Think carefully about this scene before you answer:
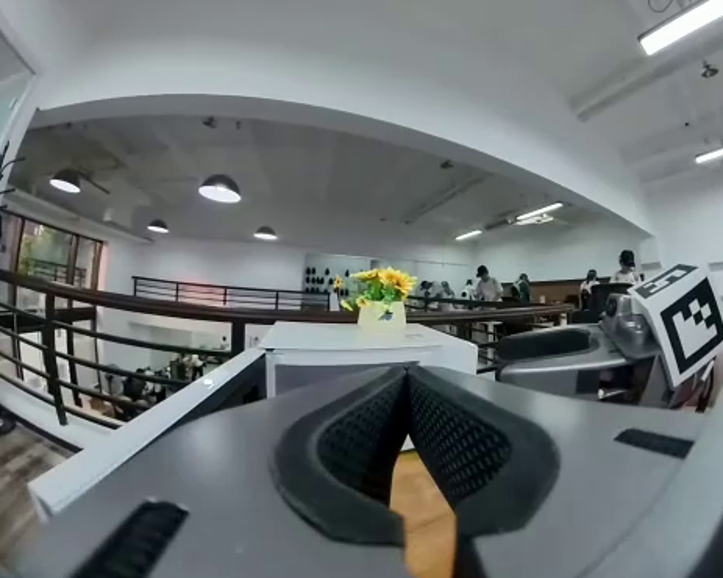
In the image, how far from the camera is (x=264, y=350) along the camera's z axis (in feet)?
1.183

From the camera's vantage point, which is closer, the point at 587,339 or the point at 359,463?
the point at 359,463

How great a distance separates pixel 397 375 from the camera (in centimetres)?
10.3

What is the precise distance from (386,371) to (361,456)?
0.122 ft

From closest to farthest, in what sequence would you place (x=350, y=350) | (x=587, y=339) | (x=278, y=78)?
1. (x=587, y=339)
2. (x=350, y=350)
3. (x=278, y=78)

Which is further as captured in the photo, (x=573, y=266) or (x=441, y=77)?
(x=573, y=266)

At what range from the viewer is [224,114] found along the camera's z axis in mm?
1042

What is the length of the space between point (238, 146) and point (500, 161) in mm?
3473

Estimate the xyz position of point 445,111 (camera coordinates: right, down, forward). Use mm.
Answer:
(480, -1083, 1125)

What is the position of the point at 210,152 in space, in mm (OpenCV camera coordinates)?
(-2417, -1965, 3058)

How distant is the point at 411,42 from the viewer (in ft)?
3.552

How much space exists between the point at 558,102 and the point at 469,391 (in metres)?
2.976

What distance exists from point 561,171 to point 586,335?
2.094 metres

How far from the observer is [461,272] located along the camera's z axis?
5055 mm

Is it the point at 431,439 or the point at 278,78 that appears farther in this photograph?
the point at 278,78

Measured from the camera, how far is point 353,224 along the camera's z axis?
5005 millimetres

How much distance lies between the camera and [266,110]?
1015 mm

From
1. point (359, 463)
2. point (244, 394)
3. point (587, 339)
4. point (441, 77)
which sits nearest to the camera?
point (359, 463)

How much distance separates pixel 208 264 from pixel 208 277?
0.869ft

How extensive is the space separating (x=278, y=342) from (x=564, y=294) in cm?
491.0

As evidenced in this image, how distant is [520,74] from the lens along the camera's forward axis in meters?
1.281

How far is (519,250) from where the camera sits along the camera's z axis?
415.7 cm

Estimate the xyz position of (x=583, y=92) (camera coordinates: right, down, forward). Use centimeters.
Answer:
(223.3, -200.8, 123.4)
